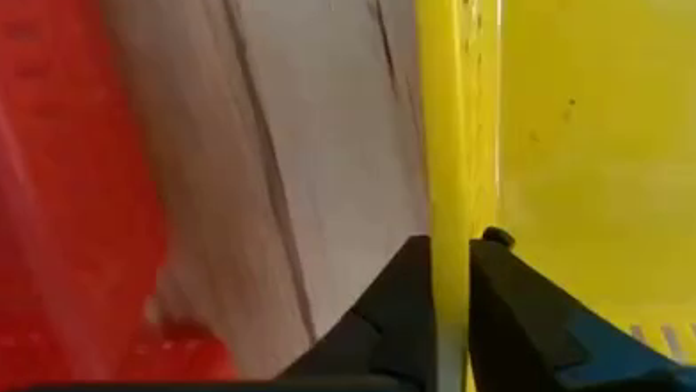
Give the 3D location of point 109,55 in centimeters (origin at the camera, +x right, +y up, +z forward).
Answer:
(-5.7, 3.4, 14.1)

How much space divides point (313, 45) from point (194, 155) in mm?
43

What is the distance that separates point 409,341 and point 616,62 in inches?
3.72

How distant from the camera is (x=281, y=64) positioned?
0.451ft

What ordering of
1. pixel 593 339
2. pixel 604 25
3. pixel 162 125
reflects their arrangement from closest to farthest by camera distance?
pixel 593 339
pixel 604 25
pixel 162 125

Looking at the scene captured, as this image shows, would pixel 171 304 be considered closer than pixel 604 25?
No

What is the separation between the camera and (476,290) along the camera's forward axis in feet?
0.287

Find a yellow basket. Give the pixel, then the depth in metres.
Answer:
[686, 107], 0.129 metres

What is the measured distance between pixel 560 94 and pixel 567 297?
0.069 metres

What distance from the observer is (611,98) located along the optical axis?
0.130 meters

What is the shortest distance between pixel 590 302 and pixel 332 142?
0.261 feet

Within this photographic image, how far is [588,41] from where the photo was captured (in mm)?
126

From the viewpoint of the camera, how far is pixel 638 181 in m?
0.137

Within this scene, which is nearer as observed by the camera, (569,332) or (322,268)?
(569,332)

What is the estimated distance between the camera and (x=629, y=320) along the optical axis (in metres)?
0.148

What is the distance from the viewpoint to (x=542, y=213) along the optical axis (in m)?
0.142

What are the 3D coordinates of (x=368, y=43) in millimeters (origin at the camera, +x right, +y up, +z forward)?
(5, 35, 132)

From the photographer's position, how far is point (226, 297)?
0.539 feet
